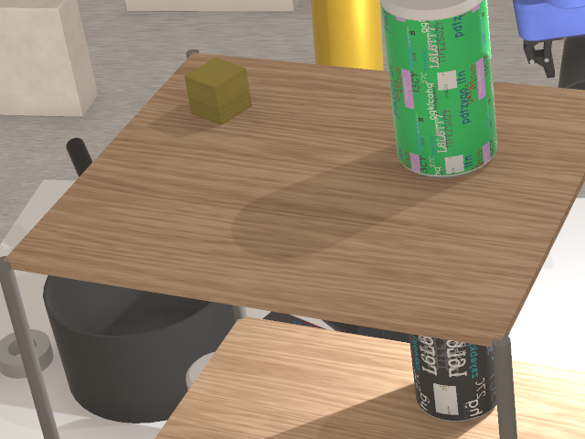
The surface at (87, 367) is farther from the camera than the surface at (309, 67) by 1.5 feet.
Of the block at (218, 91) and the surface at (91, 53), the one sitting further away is the surface at (91, 53).
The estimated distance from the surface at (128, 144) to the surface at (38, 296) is 2.6 feet.
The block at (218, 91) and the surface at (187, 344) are 1.8 feet apart.
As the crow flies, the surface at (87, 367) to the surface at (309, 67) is 1.9 feet.
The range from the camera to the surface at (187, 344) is 5.5 feet.
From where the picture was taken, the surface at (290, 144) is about 3.7 feet away.
